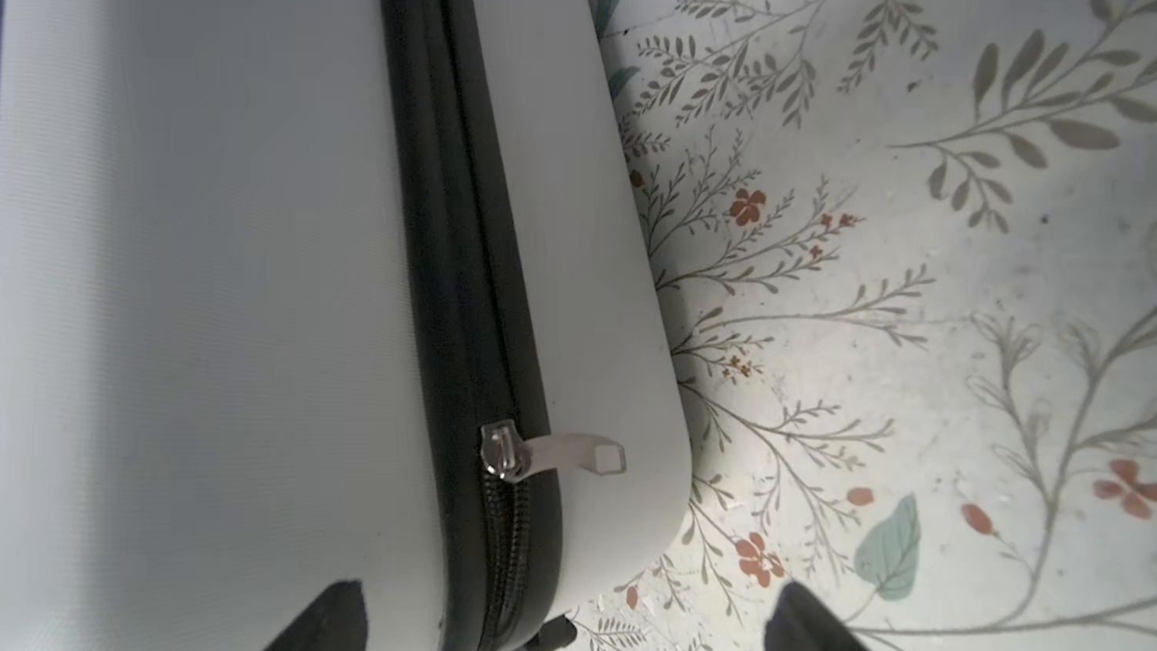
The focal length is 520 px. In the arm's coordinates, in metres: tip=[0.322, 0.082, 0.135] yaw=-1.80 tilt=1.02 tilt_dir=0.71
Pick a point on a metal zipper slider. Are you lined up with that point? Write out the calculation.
Metal zipper slider: at (513, 456)
Spot straight below the gripper: (862, 496)
Gap right in the image ≈ -0.043 m
Gap up in the image ≈ 0.018 m
Image right, in the arm's axes = (cos(yaw), sin(yaw)) = (cos(-1.80), sin(-1.80)) = (-0.227, -0.974)
Image up, in the arm's axes = (-sin(yaw), cos(yaw)) = (0.974, -0.227)
Move = gap right * image right + gap up * image up = -0.043 * (-0.227, -0.974) + 0.018 * (0.974, -0.227) = (0.027, 0.038) m
Goal = tip + move = (0.322, 0.082) + (0.027, 0.038) = (0.349, 0.120) m
Length of the move = sqrt(0.027^2 + 0.038^2) = 0.047 m
Lined up (within 0.02 m)? 0.047 >= 0.02, so no
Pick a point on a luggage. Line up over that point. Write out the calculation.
Luggage: at (326, 343)
Spot straight below the gripper: (862, 496)
Gap right in the image ≈ -0.062 m
Gap up in the image ≈ 0.046 m
Image right, in the arm's axes = (cos(yaw), sin(yaw)) = (cos(-1.80), sin(-1.80)) = (-0.227, -0.974)
Image up, in the arm's axes = (-sin(yaw), cos(yaw)) = (0.974, -0.227)
Move = gap right * image right + gap up * image up = -0.062 * (-0.227, -0.974) + 0.046 * (0.974, -0.227) = (0.059, 0.050) m
Goal = tip + move = (0.322, 0.082) + (0.059, 0.050) = (0.381, 0.132) m
Length of the move = sqrt(0.059^2 + 0.050^2) = 0.077 m
Lined up to begin with (within 0.02 m)? 0.077 >= 0.02, so no
